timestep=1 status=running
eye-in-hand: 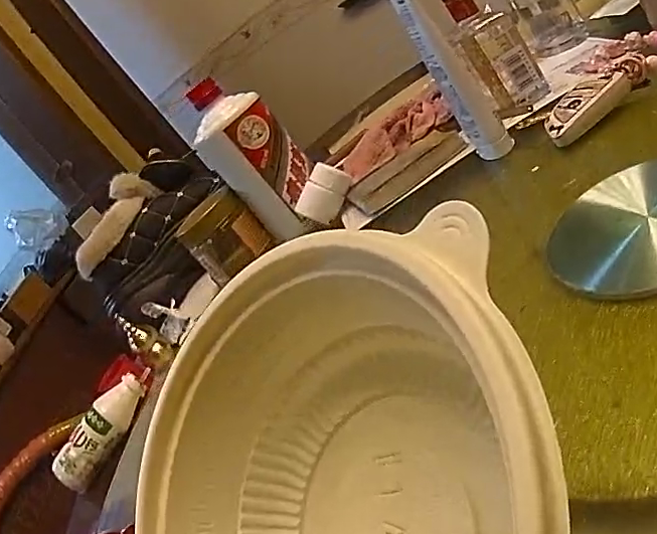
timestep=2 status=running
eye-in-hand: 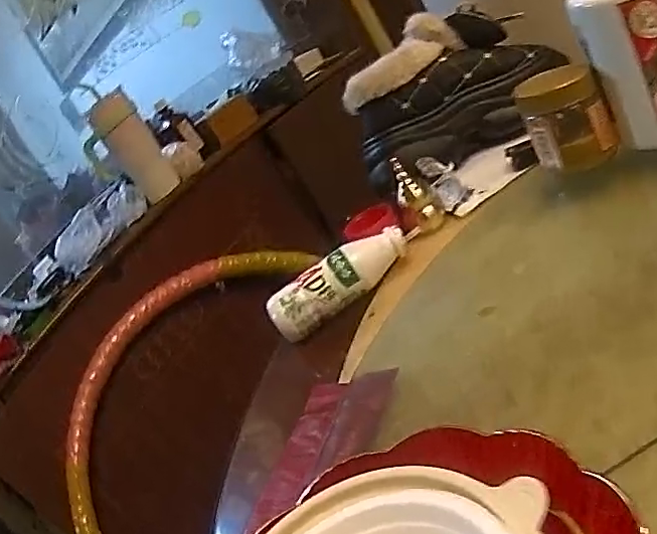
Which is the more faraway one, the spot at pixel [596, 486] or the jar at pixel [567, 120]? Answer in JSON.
{"estimate": "jar at pixel [567, 120]"}
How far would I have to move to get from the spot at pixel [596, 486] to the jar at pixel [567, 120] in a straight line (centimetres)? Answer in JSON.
{"estimate_cm": 36.5}
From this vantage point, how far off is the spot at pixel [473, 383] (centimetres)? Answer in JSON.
{"estimate_cm": 38.8}
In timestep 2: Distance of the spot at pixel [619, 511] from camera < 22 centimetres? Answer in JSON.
{"estimate": true}
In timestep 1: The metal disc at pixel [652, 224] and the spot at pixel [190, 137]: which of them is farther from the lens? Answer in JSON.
{"estimate": "spot at pixel [190, 137]"}
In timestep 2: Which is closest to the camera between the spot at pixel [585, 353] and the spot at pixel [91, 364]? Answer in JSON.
{"estimate": "spot at pixel [585, 353]"}
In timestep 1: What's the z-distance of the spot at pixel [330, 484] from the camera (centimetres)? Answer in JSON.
{"estimate_cm": 18.5}
